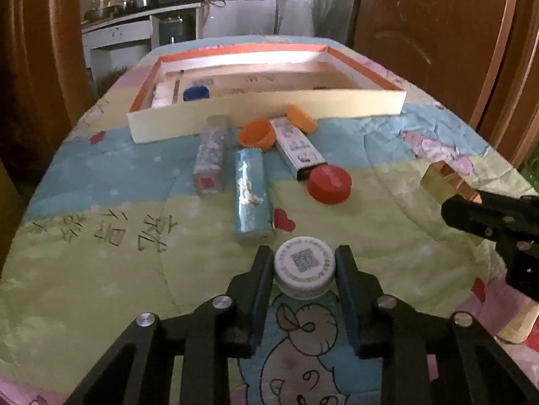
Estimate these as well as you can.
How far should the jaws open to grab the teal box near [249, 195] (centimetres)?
Maybe 2.1 centimetres.

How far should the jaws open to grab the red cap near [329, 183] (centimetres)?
Maybe 3.0 centimetres.

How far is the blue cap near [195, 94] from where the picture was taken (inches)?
9.8 inches.

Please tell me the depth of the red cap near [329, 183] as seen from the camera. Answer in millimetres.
The red cap near [329, 183] sits about 169 millimetres away.

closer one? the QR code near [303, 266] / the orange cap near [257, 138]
It's the QR code.

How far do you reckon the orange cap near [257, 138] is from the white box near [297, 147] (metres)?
0.034 metres

